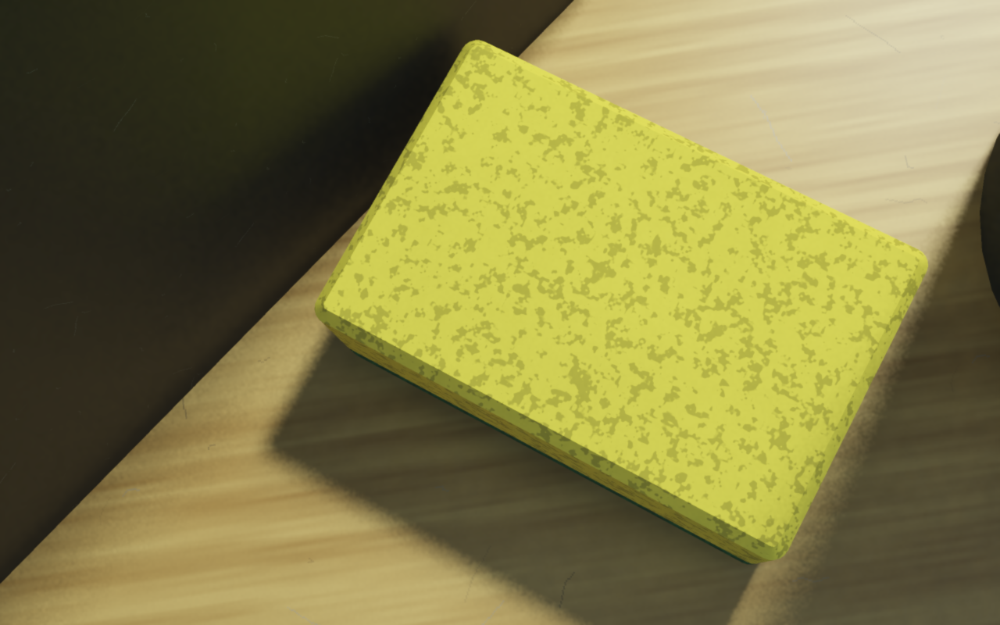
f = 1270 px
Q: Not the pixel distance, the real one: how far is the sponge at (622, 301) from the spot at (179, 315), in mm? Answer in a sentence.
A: I get 76mm.
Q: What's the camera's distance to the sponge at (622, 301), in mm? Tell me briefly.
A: Maybe 209mm.
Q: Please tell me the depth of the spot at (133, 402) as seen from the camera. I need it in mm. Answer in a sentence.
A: That's 230mm.
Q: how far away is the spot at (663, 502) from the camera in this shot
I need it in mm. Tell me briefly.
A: Roughly 204mm.
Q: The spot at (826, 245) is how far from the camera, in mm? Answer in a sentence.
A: It's roughly 209mm from the lens.
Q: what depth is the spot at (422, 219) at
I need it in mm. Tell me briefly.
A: 215mm, roughly.
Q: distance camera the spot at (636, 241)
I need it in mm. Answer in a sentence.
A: I'd estimate 211mm.
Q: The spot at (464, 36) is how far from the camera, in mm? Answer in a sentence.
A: It's roughly 228mm from the lens.
